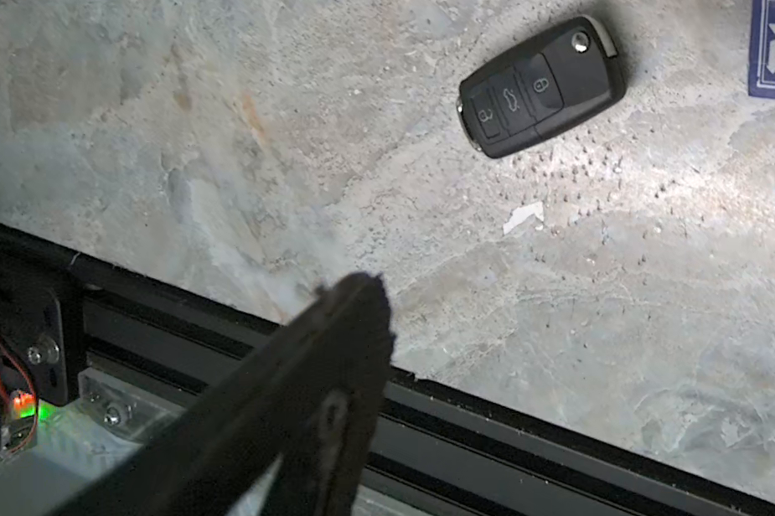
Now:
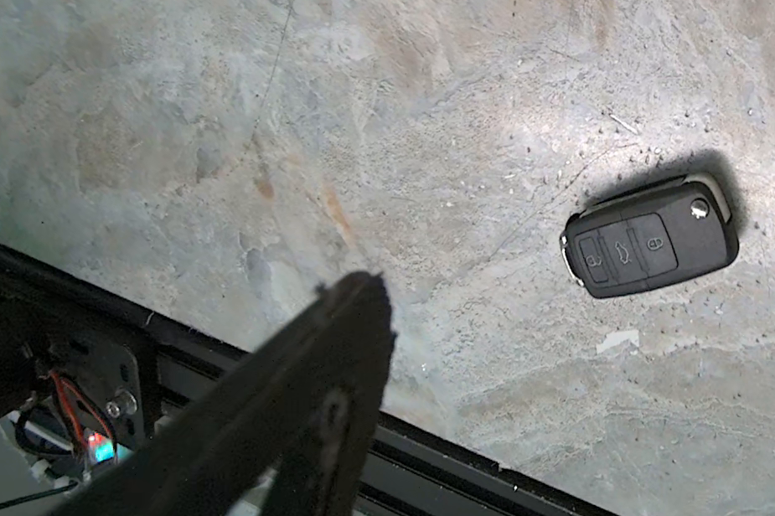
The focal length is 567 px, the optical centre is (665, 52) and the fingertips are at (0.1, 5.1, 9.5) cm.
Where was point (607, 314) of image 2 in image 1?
[511, 188]
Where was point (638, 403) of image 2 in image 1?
[547, 284]
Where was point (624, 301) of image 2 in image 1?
[524, 168]
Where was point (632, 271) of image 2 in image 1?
[521, 119]
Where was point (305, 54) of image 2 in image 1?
out of view
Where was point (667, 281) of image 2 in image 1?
[556, 126]
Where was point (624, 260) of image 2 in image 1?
[513, 108]
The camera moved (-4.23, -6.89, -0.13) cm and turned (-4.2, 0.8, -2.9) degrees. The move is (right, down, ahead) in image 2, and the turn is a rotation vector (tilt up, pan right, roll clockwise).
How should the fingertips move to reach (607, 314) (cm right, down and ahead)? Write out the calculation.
Same point in image 1: (511, 188)
Lens distortion: small
With the camera's turn undone = (511, 188) rotated by (4.2, -0.8, 2.9) degrees = (499, 137)
Disparity in y = 137 − 314 = -177 px
Pixels from centre = 137 − 52 = 85 px
Depth = (focal length × move down − pixels from centre × move ahead) / disparity = (567 × (-6.89) − 85 × (-0.13)) / (-177) = (-3906.63 − (-11.05)) / (-177) = -3895.58 / (-177) = 22.0 cm
Right of the camera ≈ -2.3 cm
Down from the camera ≈ 9.5 cm
From the fingertips = (right, down, depth) − fingertips = (-2.3, 9.5, 22.0) − (0.1, 5.1, 9.5) = (-2.4, 4.4, 12.5) cm
Would the fingertips close on that exact spot? no
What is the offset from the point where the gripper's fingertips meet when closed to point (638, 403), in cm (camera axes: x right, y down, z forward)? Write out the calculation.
Same point in image 1: (547, 284)
Lens distortion: small
With the camera's turn undone = (547, 284) rotated by (4.2, -0.8, 2.9) degrees = (532, 231)
Disparity in y = 231 − 403 = -172 px
Pixels from centre = 231 − 52 = 179 px
Depth = (focal length × move down − pixels from centre × move ahead) / disparity = (567 × (-6.89) − 179 × (-0.13)) / (-172) = (-3906.63 − (-23.27)) / (-172) = -3883.36 / (-172) = 22.6 cm
Right of the camera ≈ -1.1 cm
Down from the camera ≈ 13.1 cm
From the fingertips = (right, down, depth) − fingertips = (-1.1, 13.1, 22.6) − (0.1, 5.1, 9.5) = (-1.2, 8.0, 13.1) cm
Would the fingertips close on that exact spot? no
